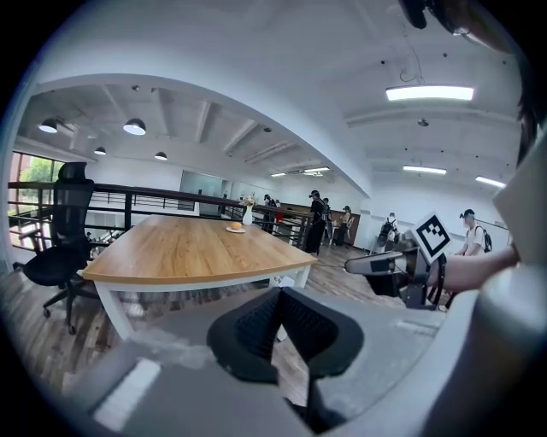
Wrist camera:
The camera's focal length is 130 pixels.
What's the range from the camera to the spot at pixel 357,293? Round it. The camera's distance to the spot at pixel 357,293 comes out to 5 ft.
What distance is the spot at pixel 372,207 from the camera at? Round it. Relative to the camera, the spot at pixel 372,207 sits at a depth of 14 ft.
Is the spot at pixel 367,268 located more distant from the camera compared to the spot at pixel 248,103? (yes/no) No
How far does the spot at pixel 338,222 lie from the point of view of this shot? Round it. The distance between the lens and the spot at pixel 338,222 is 16 ft.
Estimate the camera's range to the spot at pixel 251,252. Round it. The range from the camera to the spot at pixel 251,252 is 2 ft.
